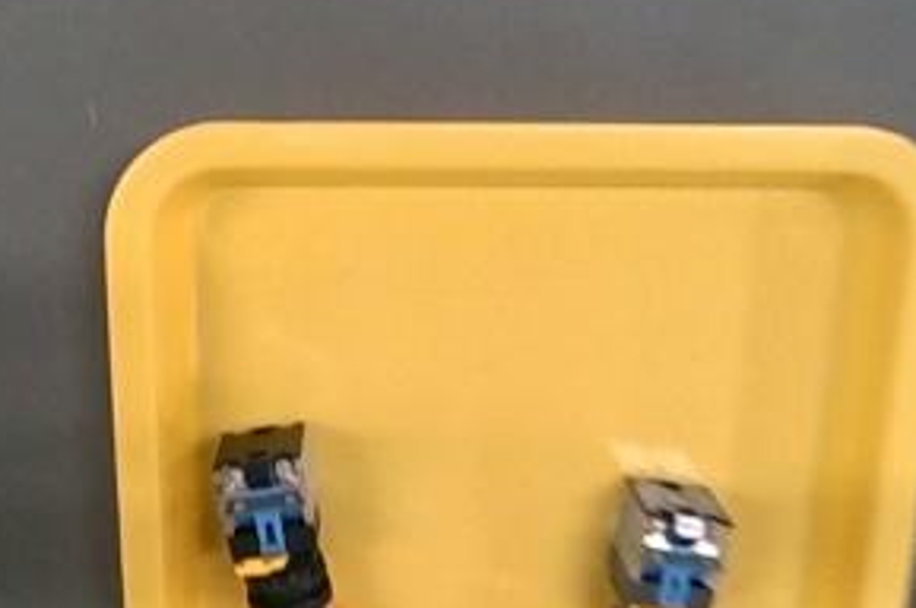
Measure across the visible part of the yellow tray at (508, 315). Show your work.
Actual span ≈ 26.6 cm
Edges: (125, 565), (911, 565)
Span in the image = 911 − 125 = 786 px
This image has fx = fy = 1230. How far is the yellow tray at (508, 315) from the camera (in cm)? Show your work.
Distance = focal length × actual span ÷ span in the image = 1230 × 26.6 ÷ 786 = 41.6 cm
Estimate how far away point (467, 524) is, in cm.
44.1
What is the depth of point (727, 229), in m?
0.407
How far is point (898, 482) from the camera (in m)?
0.405
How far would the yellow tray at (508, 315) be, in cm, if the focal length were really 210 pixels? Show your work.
Distance = focal length × actual span ÷ span in the image = 210 × 26.6 ÷ 786 = 7.1 cm
